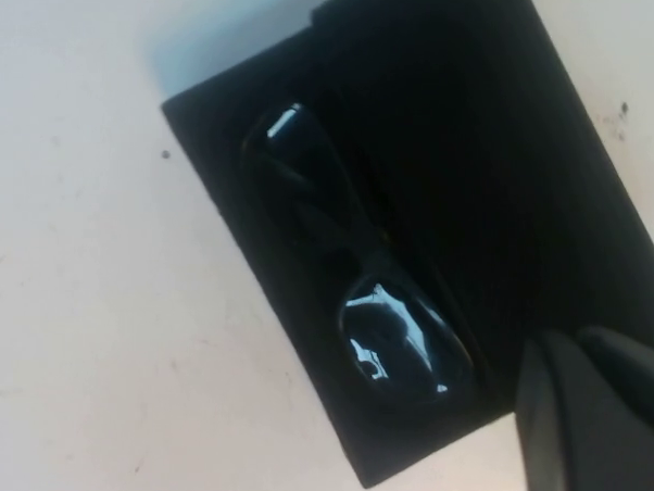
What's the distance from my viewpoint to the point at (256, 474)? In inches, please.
I'd say 10.8in.
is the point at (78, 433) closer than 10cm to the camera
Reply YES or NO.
NO.
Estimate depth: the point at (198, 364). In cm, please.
I'd say 27.2cm.
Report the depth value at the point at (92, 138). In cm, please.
Roughly 27.1cm.
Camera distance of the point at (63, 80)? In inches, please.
The camera is 10.6in from the point at (63, 80).
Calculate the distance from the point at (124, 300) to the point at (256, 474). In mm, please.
About 91mm.
